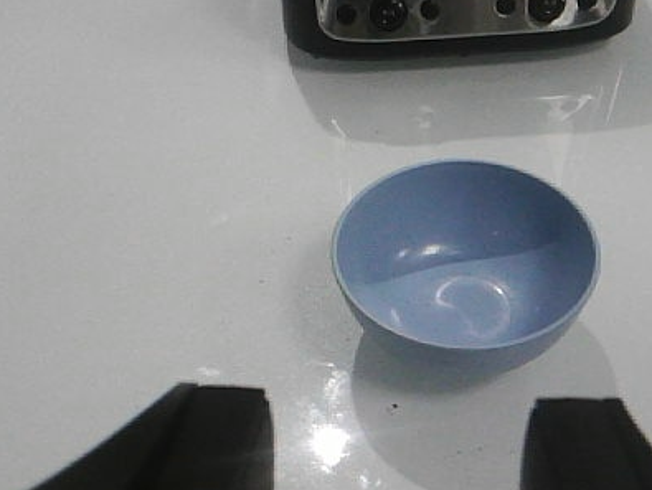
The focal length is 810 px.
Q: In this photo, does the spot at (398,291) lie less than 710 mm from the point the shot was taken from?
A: yes
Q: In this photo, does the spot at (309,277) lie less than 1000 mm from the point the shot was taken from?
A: yes
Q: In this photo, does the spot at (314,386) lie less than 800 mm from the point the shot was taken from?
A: yes
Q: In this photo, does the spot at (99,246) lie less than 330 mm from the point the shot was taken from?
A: no
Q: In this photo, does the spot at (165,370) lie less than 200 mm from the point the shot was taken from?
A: no
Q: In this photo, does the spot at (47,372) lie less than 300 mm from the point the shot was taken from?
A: no
